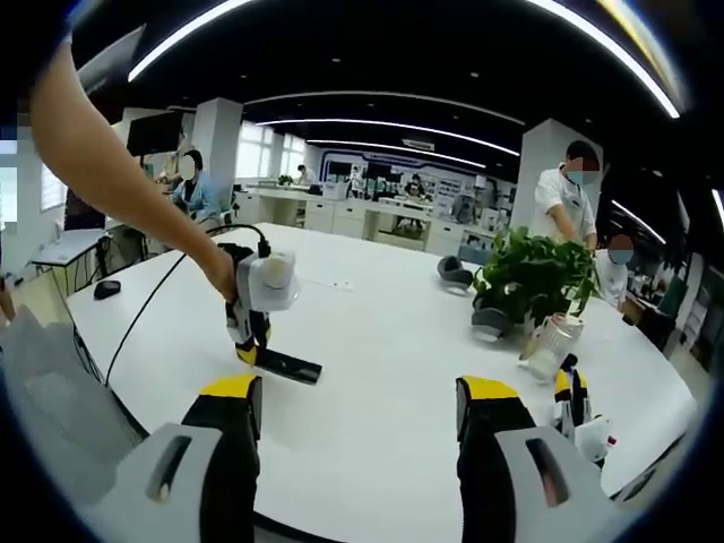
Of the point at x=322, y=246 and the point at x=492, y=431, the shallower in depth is the point at x=492, y=431.
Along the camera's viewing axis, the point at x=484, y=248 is two hundred seventy-seven centimetres out.
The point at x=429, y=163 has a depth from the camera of four hundred forty-two centimetres.
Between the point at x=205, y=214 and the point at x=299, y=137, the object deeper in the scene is the point at x=299, y=137.
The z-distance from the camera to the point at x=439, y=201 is three hundred two centimetres.
